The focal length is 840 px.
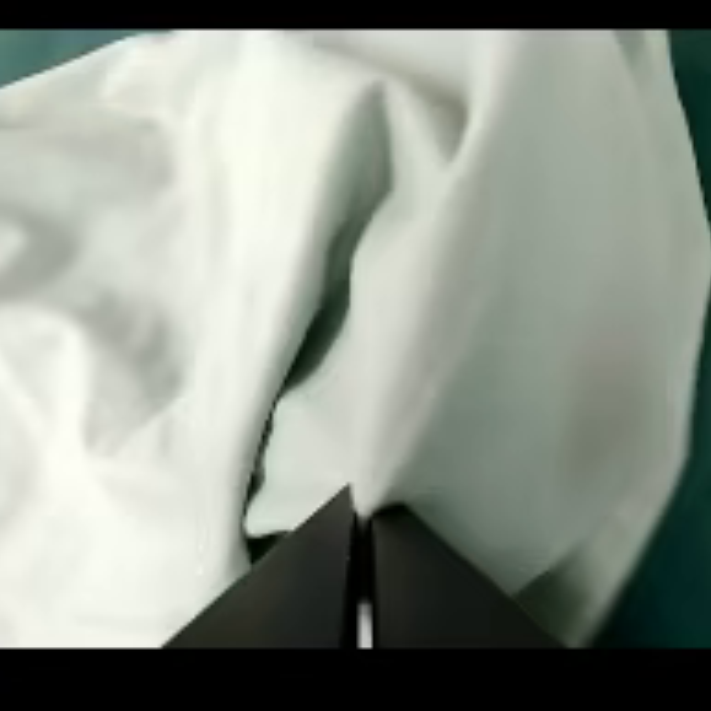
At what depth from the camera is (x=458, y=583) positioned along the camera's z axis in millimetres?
121

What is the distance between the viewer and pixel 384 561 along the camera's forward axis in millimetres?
132

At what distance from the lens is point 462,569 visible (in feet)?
0.41

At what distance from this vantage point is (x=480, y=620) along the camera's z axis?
0.11 meters

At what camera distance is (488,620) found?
0.11 meters
